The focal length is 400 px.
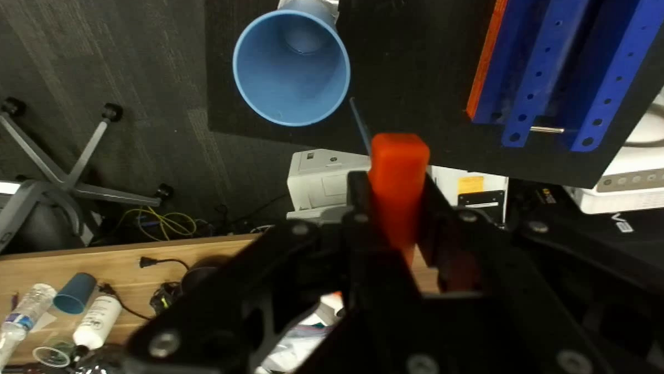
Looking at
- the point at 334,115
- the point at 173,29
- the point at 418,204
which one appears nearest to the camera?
the point at 418,204

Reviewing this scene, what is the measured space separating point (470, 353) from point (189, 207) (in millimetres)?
2140

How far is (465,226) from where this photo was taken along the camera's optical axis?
121 millimetres

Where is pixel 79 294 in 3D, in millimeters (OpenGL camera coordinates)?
(-719, -305, -1149)

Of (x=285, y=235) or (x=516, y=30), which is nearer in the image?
(x=285, y=235)

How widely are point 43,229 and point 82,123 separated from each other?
2.050 ft

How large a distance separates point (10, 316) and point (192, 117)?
3.147 ft

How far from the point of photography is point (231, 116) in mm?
498

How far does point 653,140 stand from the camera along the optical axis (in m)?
1.206

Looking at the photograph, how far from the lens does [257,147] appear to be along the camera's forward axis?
179.7 centimetres

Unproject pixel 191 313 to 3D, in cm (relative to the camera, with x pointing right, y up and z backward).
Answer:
(-3.1, -2.8, -9.0)

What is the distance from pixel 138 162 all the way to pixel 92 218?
0.556m

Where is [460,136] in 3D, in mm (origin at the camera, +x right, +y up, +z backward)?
(157, 62, -494)

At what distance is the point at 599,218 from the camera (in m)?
1.437

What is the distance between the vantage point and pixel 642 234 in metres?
1.371

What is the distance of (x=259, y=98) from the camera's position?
0.347 m

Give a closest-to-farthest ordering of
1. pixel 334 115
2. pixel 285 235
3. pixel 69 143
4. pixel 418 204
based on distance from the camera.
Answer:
pixel 285 235
pixel 418 204
pixel 334 115
pixel 69 143

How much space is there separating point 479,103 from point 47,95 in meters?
1.945

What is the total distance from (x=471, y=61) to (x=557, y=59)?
9.8 cm

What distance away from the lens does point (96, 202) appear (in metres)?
2.161

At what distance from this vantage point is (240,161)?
73.24 inches

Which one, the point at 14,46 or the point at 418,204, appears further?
the point at 14,46

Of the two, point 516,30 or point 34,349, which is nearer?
point 516,30
